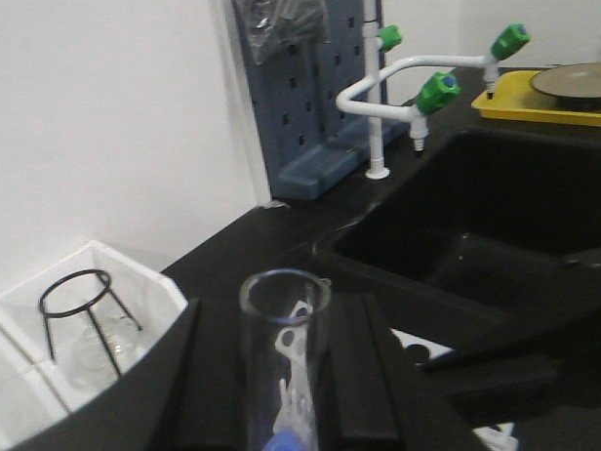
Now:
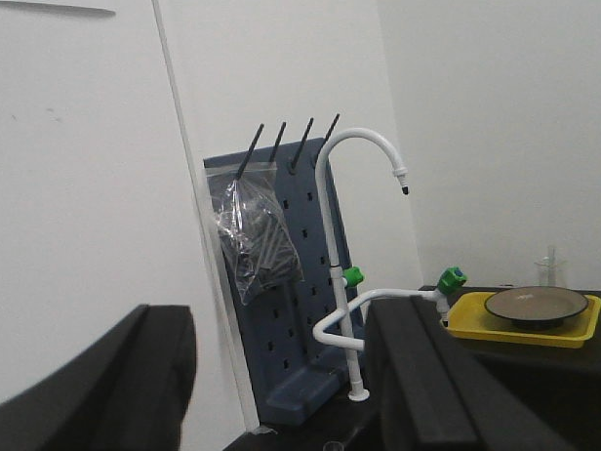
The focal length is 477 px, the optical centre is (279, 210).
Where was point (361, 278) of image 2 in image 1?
[399, 40]
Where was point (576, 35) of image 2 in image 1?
out of view
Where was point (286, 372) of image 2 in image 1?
[301, 148]
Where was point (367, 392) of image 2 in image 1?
[387, 171]
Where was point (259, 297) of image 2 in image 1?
[275, 57]
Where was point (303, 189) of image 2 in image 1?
out of view
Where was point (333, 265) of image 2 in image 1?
[367, 19]
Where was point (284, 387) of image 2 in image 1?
[298, 163]
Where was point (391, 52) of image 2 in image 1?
out of view
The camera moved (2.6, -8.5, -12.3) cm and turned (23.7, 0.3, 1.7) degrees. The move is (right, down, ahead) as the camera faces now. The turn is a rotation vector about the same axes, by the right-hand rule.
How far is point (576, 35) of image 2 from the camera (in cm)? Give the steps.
Same point in image 1: out of view, so can't triangulate
Depth by eye ≈ 117.5 cm
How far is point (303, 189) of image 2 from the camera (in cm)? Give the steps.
Same point in image 1: out of view, so can't triangulate
Depth by eye ≈ 113.9 cm
